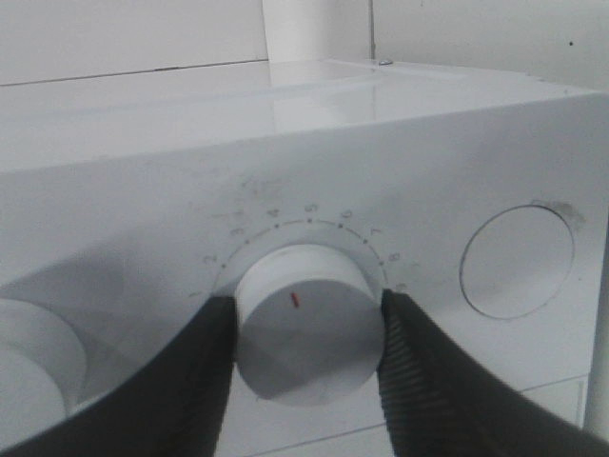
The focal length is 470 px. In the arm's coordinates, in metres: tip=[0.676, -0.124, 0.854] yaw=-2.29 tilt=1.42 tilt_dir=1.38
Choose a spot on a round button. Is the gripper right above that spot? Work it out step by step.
Round button: pixel (519, 257)
Where the gripper would land: (305, 333)
Error right in the picture: about -0.013 m, ignoring height (the point only appears right of the landing spot because of the viewpoint)
Error up in the picture: about 0.001 m
Picture right, in the arm's axes = (cos(yaw), sin(yaw)) = (cos(-2.29), sin(-2.29)) = (-0.659, -0.752)
Picture up, in the arm's axes = (-sin(yaw), cos(yaw)) = (0.752, -0.659)
Move = error right * picture right + error up * picture up = -0.013 * (-0.659, -0.752) + 0.001 * (0.752, -0.659) = (0.009, 0.009) m
Goal = tip + move = (0.676, -0.124) + (0.009, 0.009) = (0.685, -0.115) m
Distance to move = sqrt(0.009^2 + 0.009^2) = 0.013 m
Lined up (within 0.02 m)? 0.013 < 0.02, so yes
